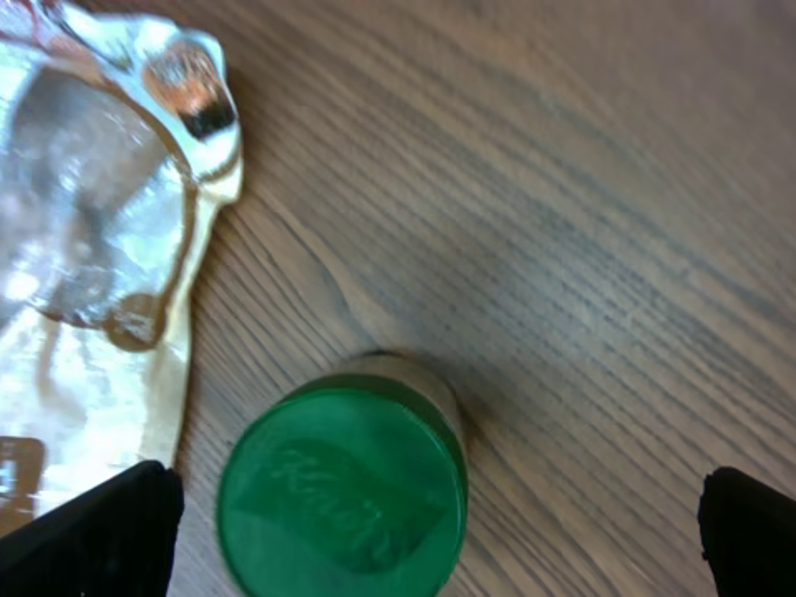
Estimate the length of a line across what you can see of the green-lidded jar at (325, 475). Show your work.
Actual size ≈ 6.2 cm
Endpoints: (224, 475), (465, 475)
Size in pixels = 465 - 224 = 241 px
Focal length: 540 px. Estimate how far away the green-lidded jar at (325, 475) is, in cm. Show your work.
Distance from the camera = focal length × actual size / size in pixels = 540 × 6.2 / 241 = 13.9 cm
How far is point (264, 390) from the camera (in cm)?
22.4
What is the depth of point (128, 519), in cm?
8.2
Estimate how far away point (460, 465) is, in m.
0.146
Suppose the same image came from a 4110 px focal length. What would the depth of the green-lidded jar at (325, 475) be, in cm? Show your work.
Distance from the camera = focal length × actual size / size in pixels = 4110 × 6.2 / 241 = 105.7 cm
